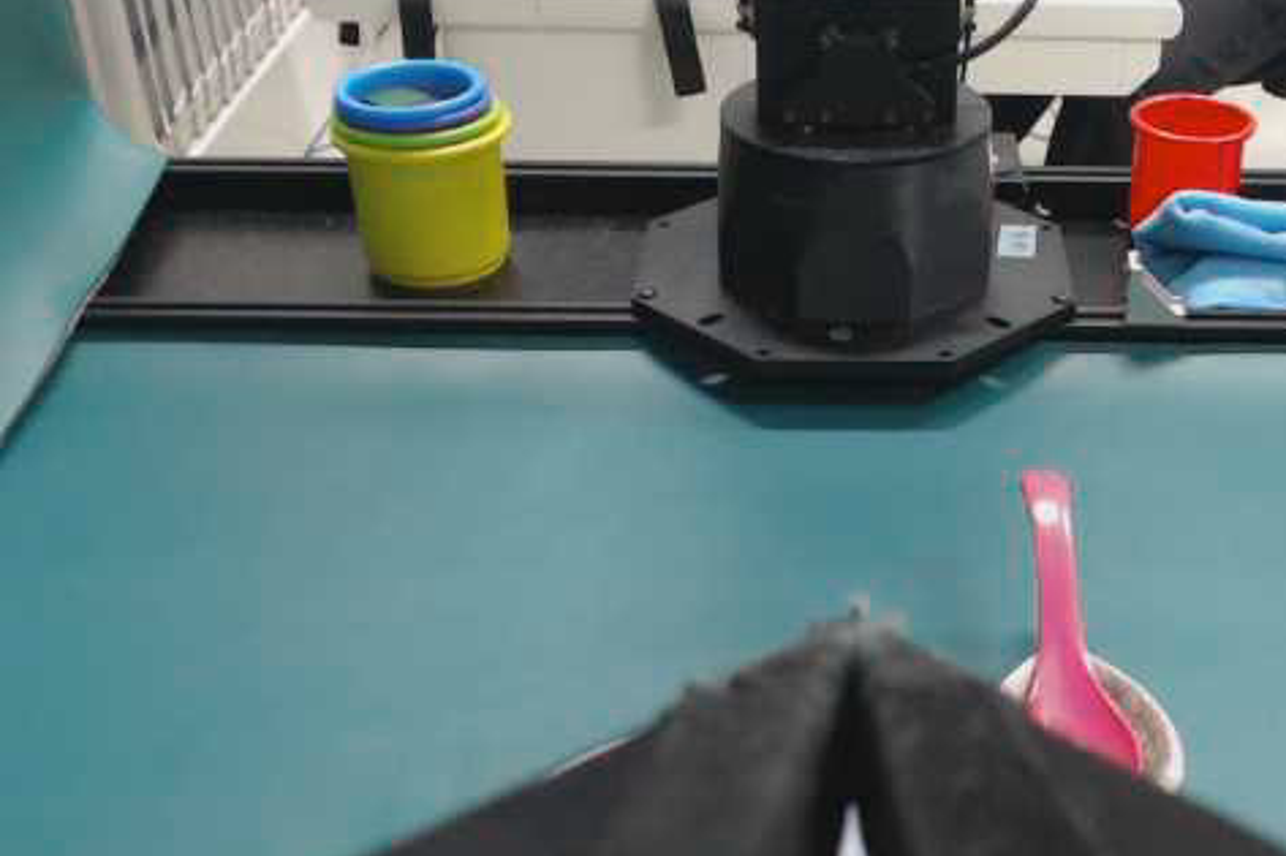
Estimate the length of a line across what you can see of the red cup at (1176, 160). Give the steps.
Physical size: about 5.6 cm
Edge pixels: (1132, 160), (1241, 160)
Size in the image = 1241 - 1132 = 109 px
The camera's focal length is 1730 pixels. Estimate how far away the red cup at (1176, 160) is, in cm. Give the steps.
Distance from the camera = focal length * physical size / size in the image = 1730 * 5.6 / 109 = 88.9 cm
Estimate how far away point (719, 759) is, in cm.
8.8
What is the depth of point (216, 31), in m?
1.211
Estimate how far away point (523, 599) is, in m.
0.634
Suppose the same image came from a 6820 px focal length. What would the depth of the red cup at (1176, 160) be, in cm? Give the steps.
Distance from the camera = focal length * physical size / size in the image = 6820 * 5.6 / 109 = 350.4 cm
